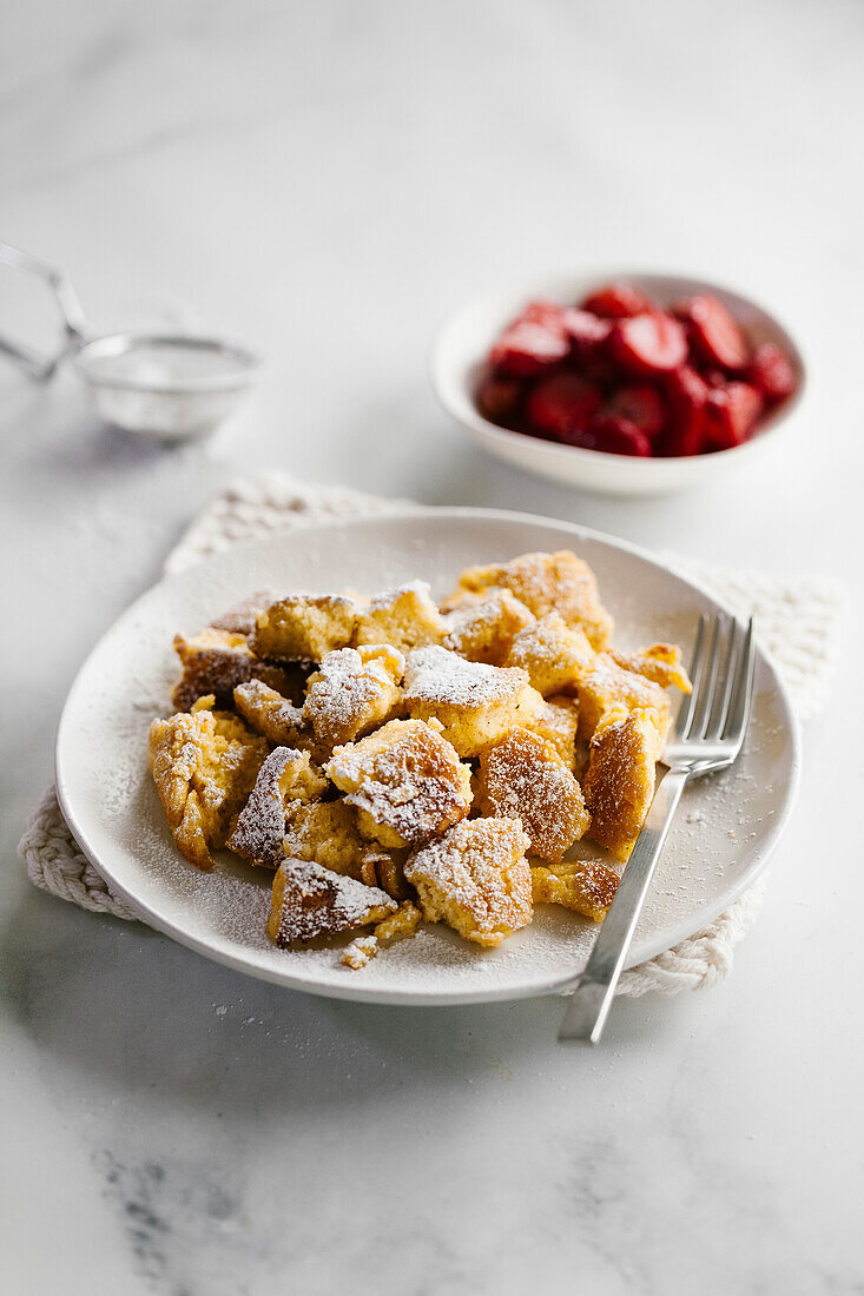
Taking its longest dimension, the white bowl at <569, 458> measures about 15.3 cm.
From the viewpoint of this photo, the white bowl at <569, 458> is 72.1 cm away.
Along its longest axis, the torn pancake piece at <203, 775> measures 5.2 cm.
